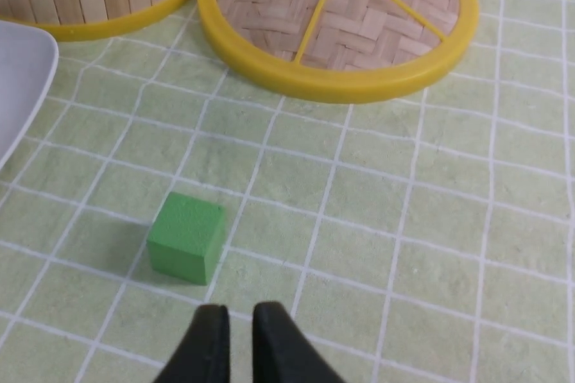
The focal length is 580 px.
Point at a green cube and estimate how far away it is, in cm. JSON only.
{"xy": [186, 238], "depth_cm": 31.7}
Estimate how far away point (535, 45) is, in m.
0.472
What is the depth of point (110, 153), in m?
0.401
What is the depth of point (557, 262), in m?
0.349
